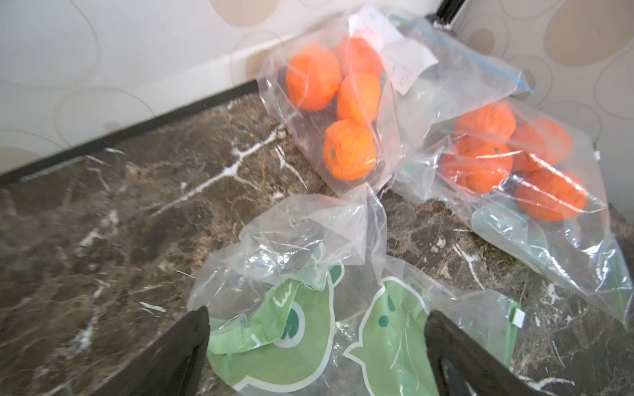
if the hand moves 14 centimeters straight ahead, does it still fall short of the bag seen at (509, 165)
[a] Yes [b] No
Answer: a
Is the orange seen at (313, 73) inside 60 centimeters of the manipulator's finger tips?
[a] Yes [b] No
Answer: a
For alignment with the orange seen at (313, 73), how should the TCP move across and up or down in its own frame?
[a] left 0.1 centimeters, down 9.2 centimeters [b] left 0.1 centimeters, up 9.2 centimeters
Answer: b
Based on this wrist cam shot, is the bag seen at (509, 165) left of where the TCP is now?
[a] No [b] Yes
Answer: a
